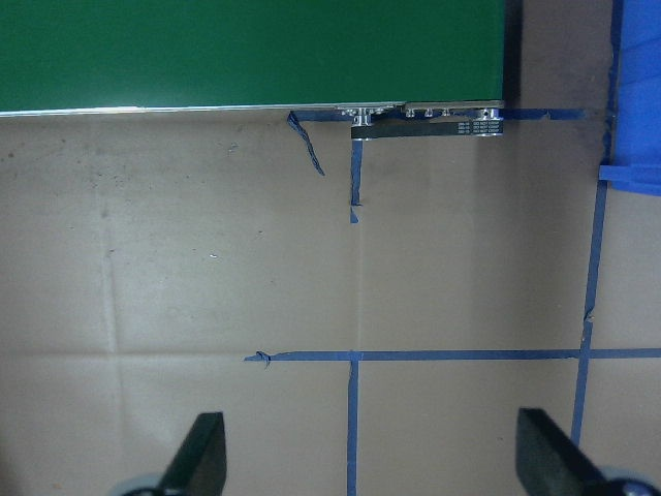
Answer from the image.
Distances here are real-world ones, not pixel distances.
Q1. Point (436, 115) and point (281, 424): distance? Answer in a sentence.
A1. distance from point (436, 115) to point (281, 424) is roughly 34.6 centimetres

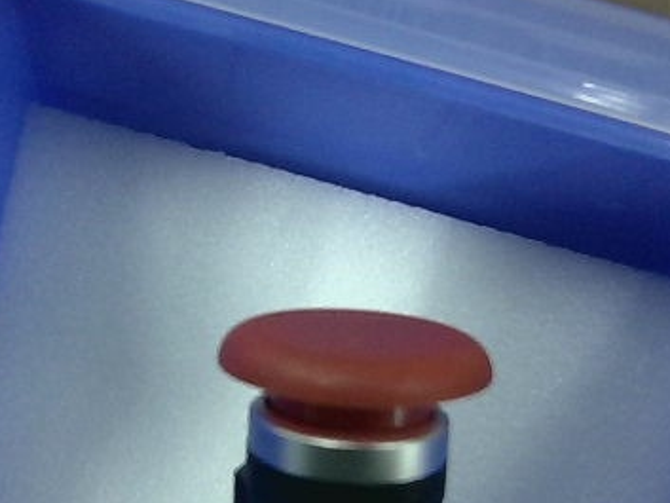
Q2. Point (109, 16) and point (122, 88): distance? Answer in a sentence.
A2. distance from point (109, 16) to point (122, 88) is roughly 2.5 centimetres

